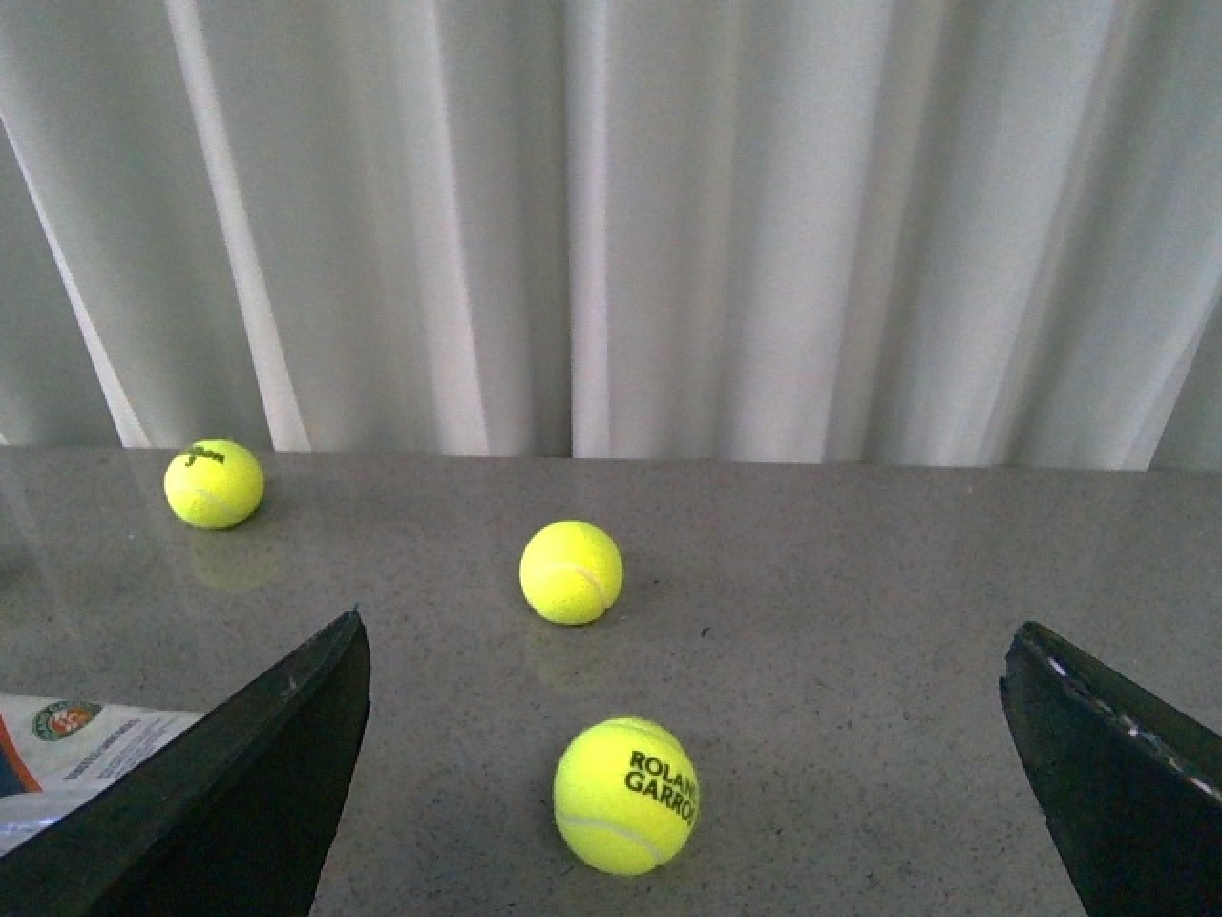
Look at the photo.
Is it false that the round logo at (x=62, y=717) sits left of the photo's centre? No.
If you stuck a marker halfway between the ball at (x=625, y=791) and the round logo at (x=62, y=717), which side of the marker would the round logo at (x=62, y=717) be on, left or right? Left.
